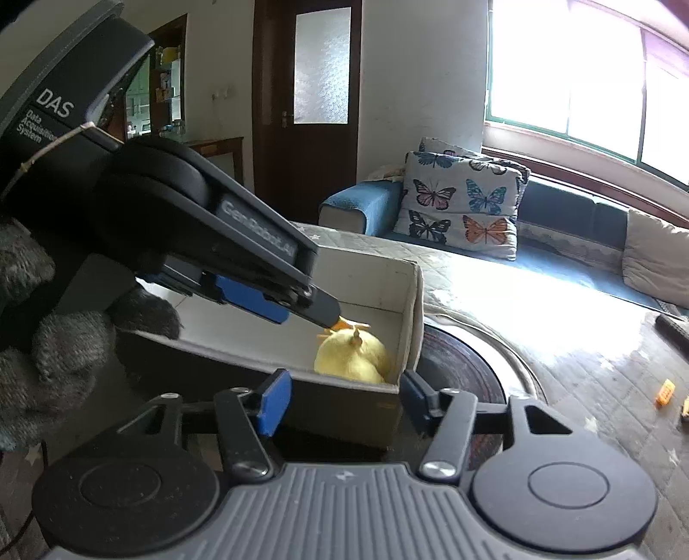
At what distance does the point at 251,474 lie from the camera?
54 mm

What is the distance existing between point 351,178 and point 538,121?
155.5 centimetres

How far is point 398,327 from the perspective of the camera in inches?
13.59

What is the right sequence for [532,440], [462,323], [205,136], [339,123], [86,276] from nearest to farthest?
1. [532,440]
2. [86,276]
3. [462,323]
4. [339,123]
5. [205,136]

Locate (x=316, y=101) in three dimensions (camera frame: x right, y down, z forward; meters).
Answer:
(-0.215, -1.490, 2.099)

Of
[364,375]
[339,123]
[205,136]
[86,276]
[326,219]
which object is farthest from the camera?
[205,136]

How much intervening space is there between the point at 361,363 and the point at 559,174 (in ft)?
7.013

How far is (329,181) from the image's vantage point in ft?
7.269

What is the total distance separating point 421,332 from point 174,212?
0.196 meters

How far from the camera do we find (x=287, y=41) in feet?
6.049

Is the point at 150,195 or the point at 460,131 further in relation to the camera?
the point at 460,131

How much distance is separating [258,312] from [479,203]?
144.8 cm

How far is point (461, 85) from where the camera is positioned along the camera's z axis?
57.04 inches

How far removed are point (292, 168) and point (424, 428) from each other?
2466mm

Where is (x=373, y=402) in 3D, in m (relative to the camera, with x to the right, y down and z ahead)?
(0.018, 0.065, 0.192)

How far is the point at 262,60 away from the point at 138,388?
7.840ft

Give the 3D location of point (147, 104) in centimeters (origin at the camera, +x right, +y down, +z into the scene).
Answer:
(-247.8, -243.4, 290.1)

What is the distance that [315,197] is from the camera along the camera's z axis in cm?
231.5

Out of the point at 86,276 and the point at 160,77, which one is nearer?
the point at 86,276

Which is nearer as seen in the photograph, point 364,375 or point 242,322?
point 364,375

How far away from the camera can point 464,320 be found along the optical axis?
367 millimetres

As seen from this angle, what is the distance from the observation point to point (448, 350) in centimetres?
32.4

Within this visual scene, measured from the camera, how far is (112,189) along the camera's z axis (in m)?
0.067
